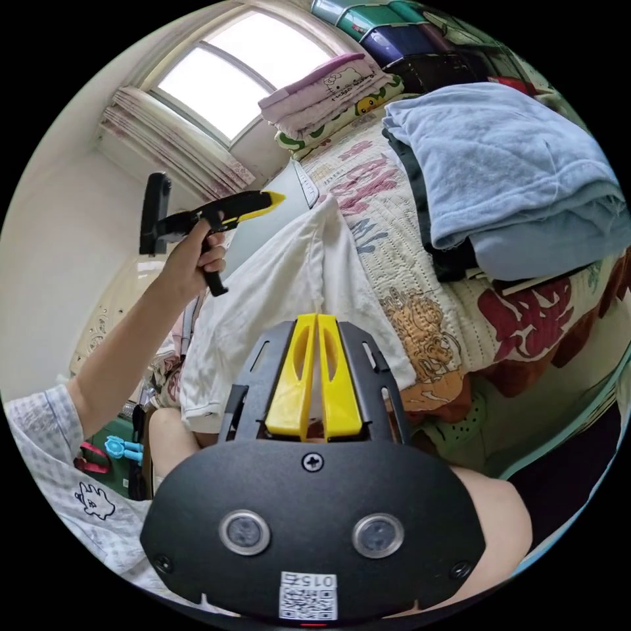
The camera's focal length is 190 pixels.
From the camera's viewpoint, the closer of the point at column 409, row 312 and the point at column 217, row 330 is the point at column 409, row 312.
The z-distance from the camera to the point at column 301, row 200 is 57.1 centimetres.
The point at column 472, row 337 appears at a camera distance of 16.5 centimetres.
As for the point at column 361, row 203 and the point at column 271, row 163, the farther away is the point at column 271, row 163.
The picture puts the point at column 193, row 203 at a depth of 196.0 centimetres.
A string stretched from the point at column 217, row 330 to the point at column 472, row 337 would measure 46.3 centimetres.
